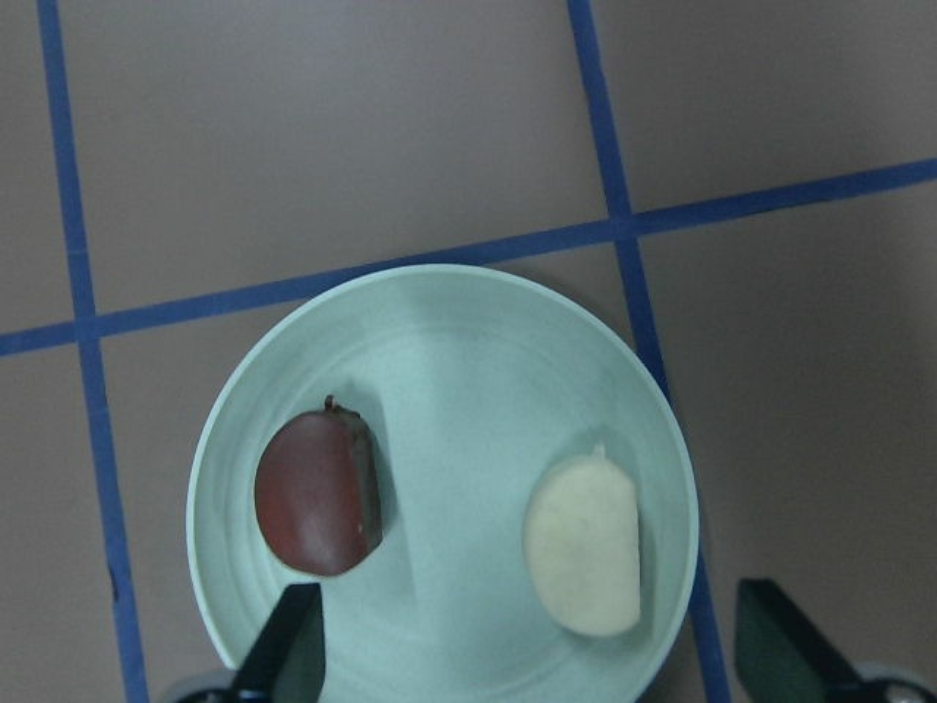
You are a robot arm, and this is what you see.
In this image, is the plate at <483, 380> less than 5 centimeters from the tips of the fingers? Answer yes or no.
No

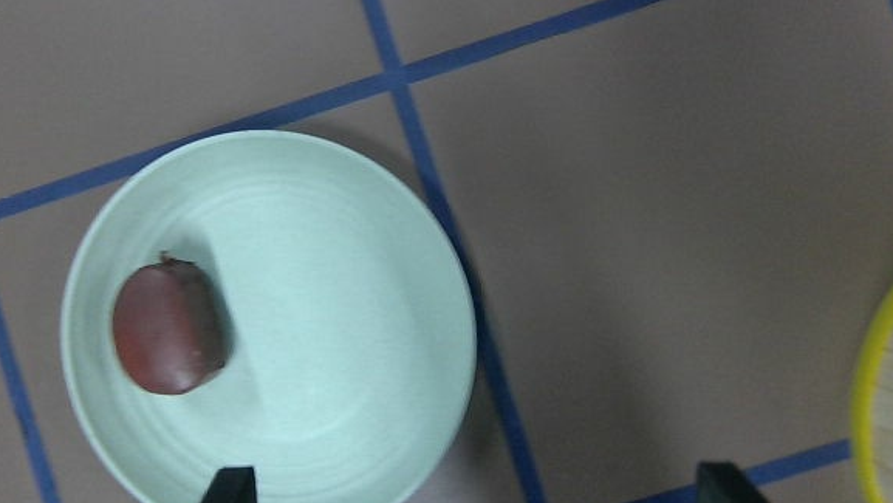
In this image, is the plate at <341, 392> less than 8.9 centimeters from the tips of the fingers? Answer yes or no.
No

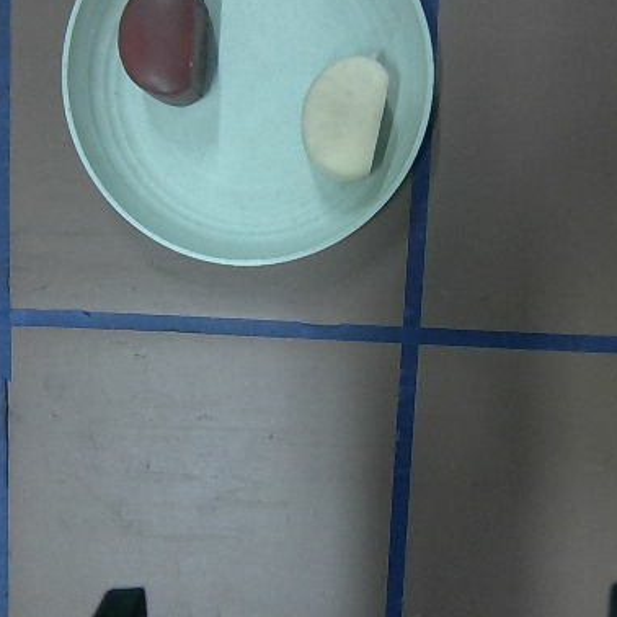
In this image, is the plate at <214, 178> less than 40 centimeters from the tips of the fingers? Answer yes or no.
Yes

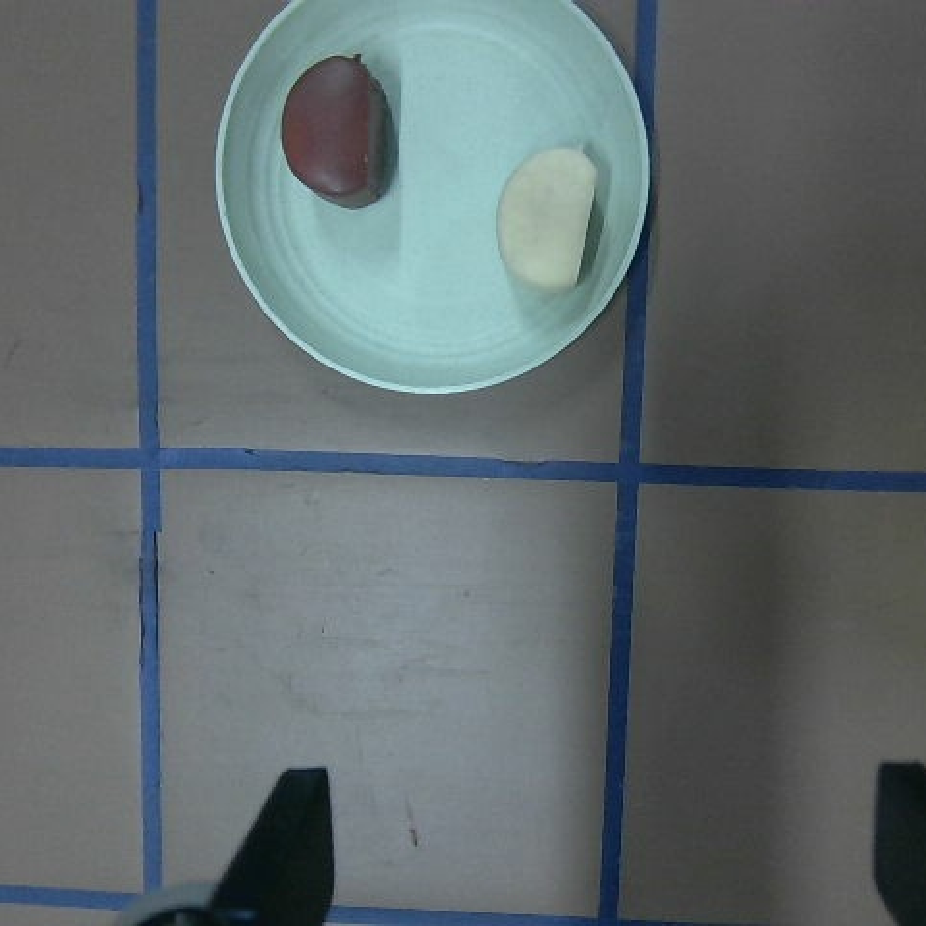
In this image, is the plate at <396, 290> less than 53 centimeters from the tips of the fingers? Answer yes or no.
Yes

